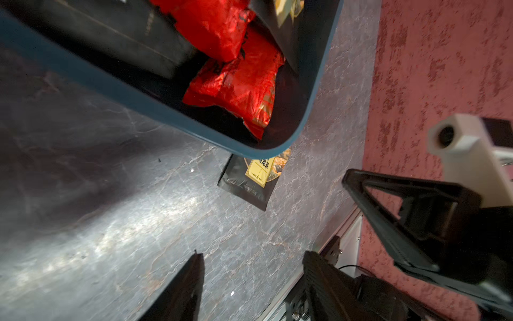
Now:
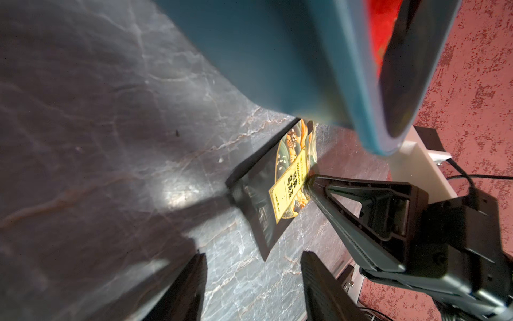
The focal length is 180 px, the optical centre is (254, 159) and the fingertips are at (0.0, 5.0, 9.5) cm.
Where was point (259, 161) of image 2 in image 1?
[230, 162]
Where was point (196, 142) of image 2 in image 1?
[173, 162]
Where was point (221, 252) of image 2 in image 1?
[204, 231]
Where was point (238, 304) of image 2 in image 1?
[226, 267]
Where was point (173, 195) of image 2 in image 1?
[163, 197]
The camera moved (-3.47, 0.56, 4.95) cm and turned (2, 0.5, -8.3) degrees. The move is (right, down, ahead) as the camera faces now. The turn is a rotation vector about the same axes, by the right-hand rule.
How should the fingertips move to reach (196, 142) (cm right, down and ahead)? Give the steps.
Same point in image 1: (173, 162)
Lens distortion: small
Without the rotation = (173, 162) rotated by (-2, -0.5, 8.3) degrees = (171, 156)
Disparity in x = 171 − 196 = -25 px
Pixels from centre = 171 − 254 = -83 px
Depth = (focal length × move right − pixels from centre × move ahead) ÷ disparity = (180 × (-3.47) − (-83) × 4.95) ÷ (-25) = (-624.6 − (-410.85)) ÷ (-25) = -213.75 ÷ (-25) = 8.6 cm
Right of the camera = (x − centre x) × depth ÷ focal length = (196 − 254) × 8.6 ÷ 180 = -2.8 cm
Down from the camera = (y − centre y) × depth ÷ focal length = (142 − 159) × 8.6 ÷ 180 = -0.8 cm
From the fingertips = (right, down, depth) − fingertips = (-2.8, -0.8, 8.6) − (0.0, 5.0, 9.5) = (-2.8, -5.8, -0.9) cm
Between the fingers? no
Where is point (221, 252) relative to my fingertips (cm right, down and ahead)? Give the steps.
Same point in image 1: (204, 231)
Lens distortion: small
Without the rotation = (204, 231) rotated by (-2, -0.5, 8.3) degrees = (191, 230)
Disparity in x = 191 − 221 = -30 px
Pixels from centre = 191 − 254 = -63 px
Depth = (focal length × move right − pixels from centre × move ahead) ÷ disparity = (180 × (-3.47) − (-63) × 4.95) ÷ (-30) = (-624.6 − (-311.85)) ÷ (-30) = -312.75 ÷ (-30) = 10.4 cm
Right of the camera ≈ -1.9 cm
Down from the camera ≈ 5.0 cm
From the fingertips = (right, down, depth) − fingertips = (-1.9, 5.0, 10.4) − (0.0, 5.0, 9.5) = (-1.9, 0.0, 0.9) cm
Between the fingers? maybe
